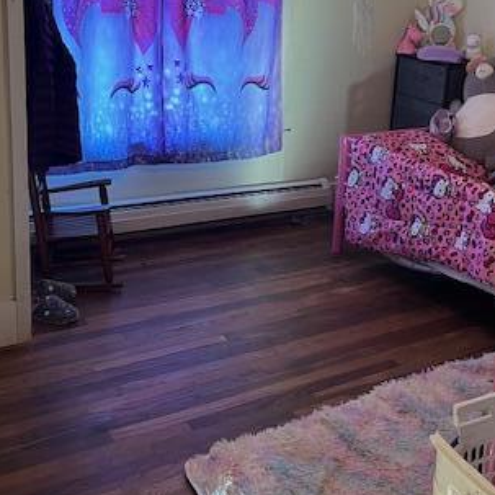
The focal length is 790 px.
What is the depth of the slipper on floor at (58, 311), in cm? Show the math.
Endpoints: (32, 312), (79, 312)
Real span ≈ 19.2 cm
Span in the image = 79 − 32 = 47 px
Depth = focal length × real span ÷ span in the image = 790 × 19.2 ÷ 47 = 322.7 cm
